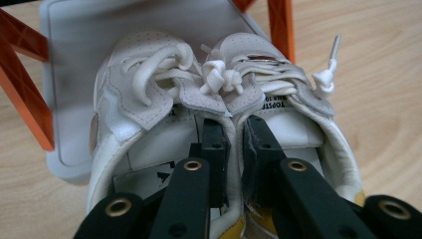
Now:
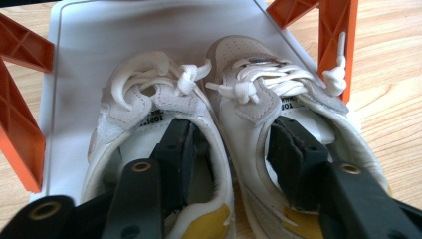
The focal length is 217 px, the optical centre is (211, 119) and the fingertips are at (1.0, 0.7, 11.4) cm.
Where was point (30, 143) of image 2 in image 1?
[41, 115]
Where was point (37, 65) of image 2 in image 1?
[37, 55]
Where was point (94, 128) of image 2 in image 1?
[92, 108]
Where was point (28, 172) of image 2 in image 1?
[44, 136]
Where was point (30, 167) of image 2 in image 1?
[44, 132]
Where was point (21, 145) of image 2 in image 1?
[35, 115]
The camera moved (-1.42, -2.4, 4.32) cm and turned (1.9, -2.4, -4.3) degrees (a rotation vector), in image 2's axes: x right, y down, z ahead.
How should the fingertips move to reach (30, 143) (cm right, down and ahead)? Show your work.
In image 1: (41, 115)
Lens distortion: small
Corrected for the turn = (41, 115) rotated by (-1.9, 2.4, 4.3) degrees = (56, 110)
Shift in y = 110 - 143 = -33 px
Pixels from centre = 110 - 119 = -9 px
Depth = (focal length * move down - pixels from centre * move ahead) / shift = (217 * (-2.4) - (-9) * 4.32) / (-33) = (-520.8 - (-38.88)) / (-33) = -481.92 / (-33) = 14.6 cm
Right of the camera = (x - centre x) * depth / focal length = (30 - 211) * 14.6 / 217 = -12.2 cm
Down from the camera = (y - centre y) * depth / focal length = (143 - 119) * 14.6 / 217 = 1.6 cm
From the fingertips = (right, down, depth) - fingertips = (-12.2, 1.6, 14.6) - (1.0, 0.7, 11.4) = (-13.2, 0.9, 3.2) cm
Between the fingers? no
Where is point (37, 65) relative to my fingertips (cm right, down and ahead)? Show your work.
In image 1: (37, 55)
Lens distortion: small
Corrected for the turn = (37, 55) rotated by (-1.9, 2.4, 4.3) degrees = (58, 53)
Shift in x = 58 - 37 = 21 px
Pixels from centre = 58 - 211 = -153 px
Depth = (focal length * move right - pixels from centre * move ahead) / shift = (217 * (-1.42) - (-153) * 4.32) / 21 = (-308.14 - (-660.96)) / 21 = 352.82 / 21 = 16.8 cm
Right of the camera: about -13.6 cm
Down from the camera: about -4.3 cm
From the fingertips = (right, down, depth) - fingertips = (-13.6, -4.3, 16.8) - (1.0, 0.7, 11.4) = (-14.6, -5.0, 5.4) cm
Between the fingers? no
